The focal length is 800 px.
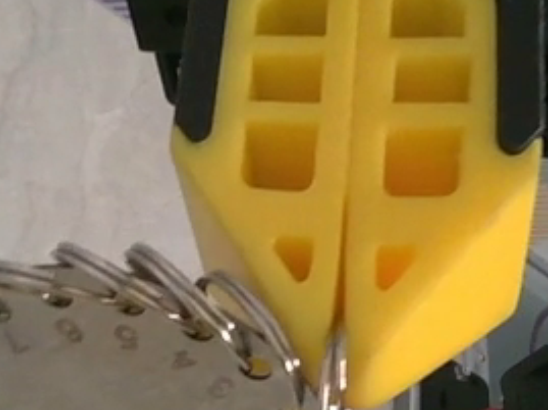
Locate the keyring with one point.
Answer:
[47,376]

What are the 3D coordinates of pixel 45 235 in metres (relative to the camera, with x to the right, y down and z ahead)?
(-0.142, 0.019, 0.500)

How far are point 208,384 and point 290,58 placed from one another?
4.7 centimetres

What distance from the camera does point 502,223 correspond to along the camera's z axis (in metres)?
0.102

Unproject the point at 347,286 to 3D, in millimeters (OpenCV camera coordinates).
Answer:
(9, 10, 100)

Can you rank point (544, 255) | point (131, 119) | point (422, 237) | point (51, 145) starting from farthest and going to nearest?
point (544, 255) > point (131, 119) > point (51, 145) > point (422, 237)

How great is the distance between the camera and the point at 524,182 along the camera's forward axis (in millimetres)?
102

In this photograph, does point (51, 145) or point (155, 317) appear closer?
point (155, 317)

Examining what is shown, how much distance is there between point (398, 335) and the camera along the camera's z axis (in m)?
0.098

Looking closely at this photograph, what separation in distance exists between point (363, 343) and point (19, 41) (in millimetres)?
530

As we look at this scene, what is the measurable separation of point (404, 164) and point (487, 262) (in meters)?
0.017

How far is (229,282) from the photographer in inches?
4.25

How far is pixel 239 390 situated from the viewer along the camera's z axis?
0.107 meters

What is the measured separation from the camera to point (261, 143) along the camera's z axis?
112 mm

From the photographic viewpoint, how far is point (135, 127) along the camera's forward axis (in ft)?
1.964

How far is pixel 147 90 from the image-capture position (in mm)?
631

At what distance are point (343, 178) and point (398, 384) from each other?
0.027 metres

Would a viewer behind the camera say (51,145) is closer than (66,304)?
No
